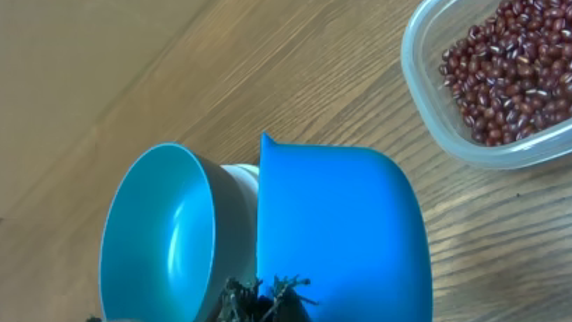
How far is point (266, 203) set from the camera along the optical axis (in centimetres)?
11.7

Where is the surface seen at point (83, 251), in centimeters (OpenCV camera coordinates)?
(-29.9, 13.3, 66.3)

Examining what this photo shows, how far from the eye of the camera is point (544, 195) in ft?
0.888

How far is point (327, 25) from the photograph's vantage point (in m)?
0.423

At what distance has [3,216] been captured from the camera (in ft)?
3.113

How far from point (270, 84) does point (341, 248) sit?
364 millimetres

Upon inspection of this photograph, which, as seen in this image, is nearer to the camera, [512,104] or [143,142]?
[512,104]

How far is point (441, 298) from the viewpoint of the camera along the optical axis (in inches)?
11.78

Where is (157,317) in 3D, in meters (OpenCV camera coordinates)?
(-0.112, 0.135, 0.396)

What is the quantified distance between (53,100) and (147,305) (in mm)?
430

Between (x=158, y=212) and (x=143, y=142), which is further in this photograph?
(x=143, y=142)

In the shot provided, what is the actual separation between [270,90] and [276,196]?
349mm

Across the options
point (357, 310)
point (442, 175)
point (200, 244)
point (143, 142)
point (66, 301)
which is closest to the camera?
point (357, 310)

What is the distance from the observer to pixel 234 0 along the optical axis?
0.542 m

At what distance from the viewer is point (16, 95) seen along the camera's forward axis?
26.00 inches

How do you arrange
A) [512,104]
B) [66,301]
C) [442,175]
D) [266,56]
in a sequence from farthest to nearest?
1. [66,301]
2. [266,56]
3. [442,175]
4. [512,104]

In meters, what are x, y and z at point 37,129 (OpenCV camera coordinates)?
(-0.413, -0.052, 0.735)

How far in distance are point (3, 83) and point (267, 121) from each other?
43.7 cm

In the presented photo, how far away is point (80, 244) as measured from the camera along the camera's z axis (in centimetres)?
67.6

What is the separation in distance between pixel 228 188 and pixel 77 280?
1.434ft

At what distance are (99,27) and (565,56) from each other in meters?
0.541

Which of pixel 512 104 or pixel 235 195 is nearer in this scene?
pixel 512 104

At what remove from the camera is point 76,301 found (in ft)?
2.113
